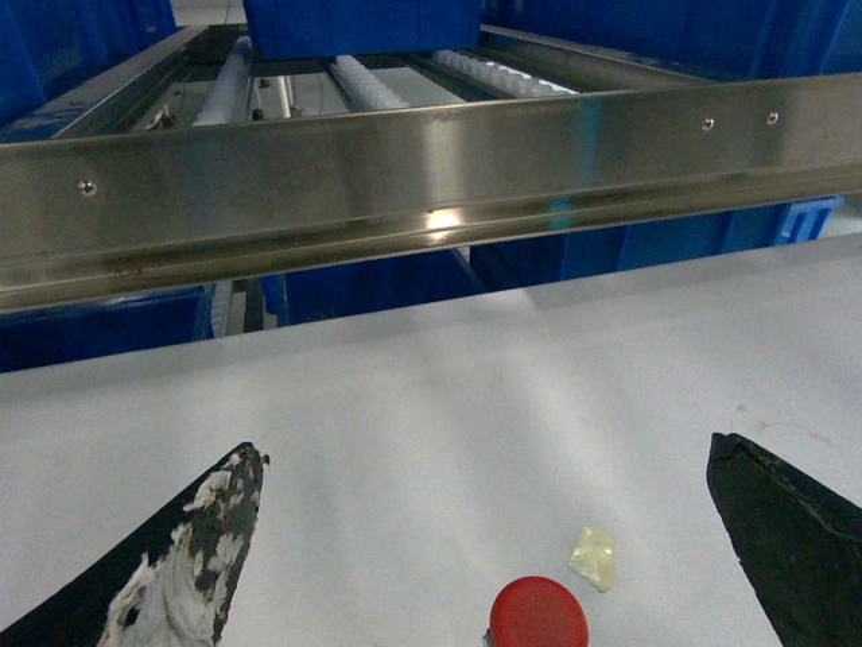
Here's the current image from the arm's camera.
[INFO] L/R of the red cap w.r.t. gripper: right
[INFO] Image vertical correction to aim the jaws at the red cap: down
[INFO] axial distance tip to the red cap (meters): 0.051
